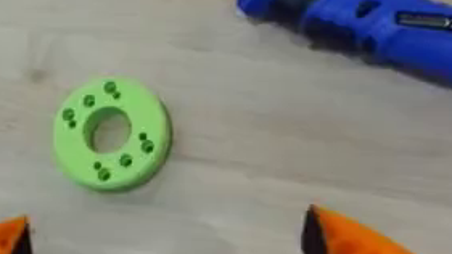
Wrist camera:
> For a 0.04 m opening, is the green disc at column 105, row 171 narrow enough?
No
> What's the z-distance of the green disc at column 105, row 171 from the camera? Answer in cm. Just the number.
44
